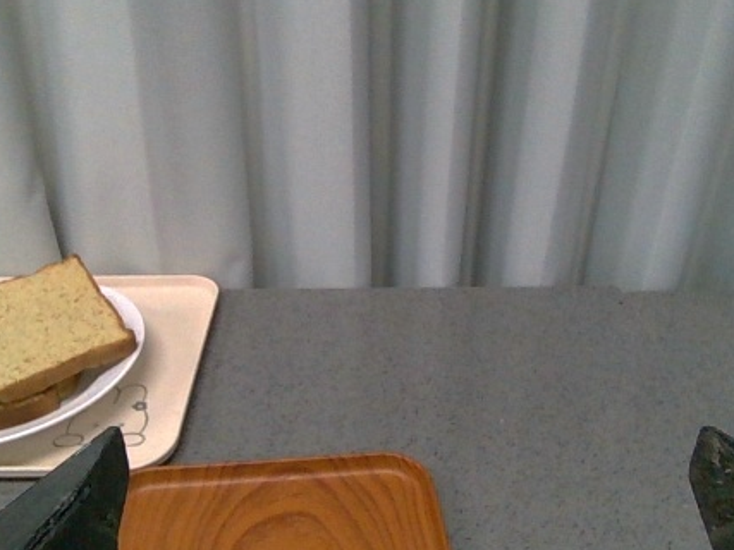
point (201, 490) range from camera = 452 mm.
closest to lens, point (681, 42) or point (428, 440) = Point (428, 440).
camera-to-point (597, 432) distance = 515 mm.
lens-to-point (377, 358) distance = 599 mm.
point (196, 213) camera distance = 663 mm.
depth reading for point (363, 191) = 669 mm.
